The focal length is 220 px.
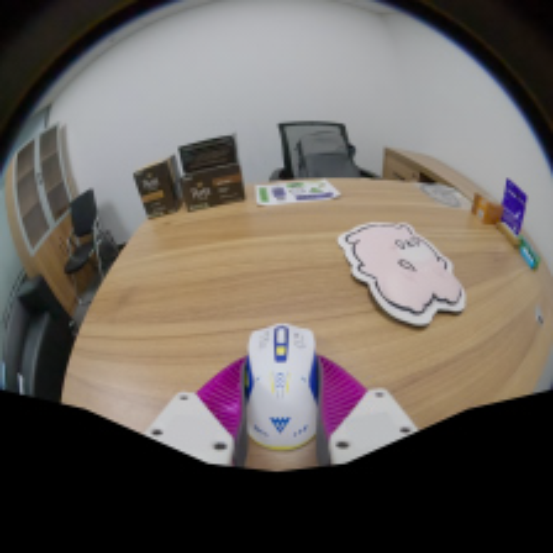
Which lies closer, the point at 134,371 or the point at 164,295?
the point at 134,371

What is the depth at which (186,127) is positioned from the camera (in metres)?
1.242

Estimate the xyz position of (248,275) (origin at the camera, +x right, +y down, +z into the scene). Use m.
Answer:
(-0.041, -0.001, 0.308)

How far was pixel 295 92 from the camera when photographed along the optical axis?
1.122 m

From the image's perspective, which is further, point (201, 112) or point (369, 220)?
point (201, 112)

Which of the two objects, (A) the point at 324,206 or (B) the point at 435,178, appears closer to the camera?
(A) the point at 324,206

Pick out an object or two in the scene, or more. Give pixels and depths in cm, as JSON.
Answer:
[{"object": "white mouse", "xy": [280, 393], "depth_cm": 12.3}]

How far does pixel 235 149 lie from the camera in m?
0.427

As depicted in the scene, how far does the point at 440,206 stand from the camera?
1.512 ft

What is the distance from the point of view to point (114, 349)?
22.1cm

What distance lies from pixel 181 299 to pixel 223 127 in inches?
60.86

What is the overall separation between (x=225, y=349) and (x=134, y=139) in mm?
1921

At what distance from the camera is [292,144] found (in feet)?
3.598

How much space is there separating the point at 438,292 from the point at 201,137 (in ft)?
5.670

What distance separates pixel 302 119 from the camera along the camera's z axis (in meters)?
1.285

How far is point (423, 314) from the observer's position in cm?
21.5

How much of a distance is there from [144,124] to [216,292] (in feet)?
5.885

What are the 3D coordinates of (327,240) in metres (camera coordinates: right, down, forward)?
(0.085, -0.059, 0.356)
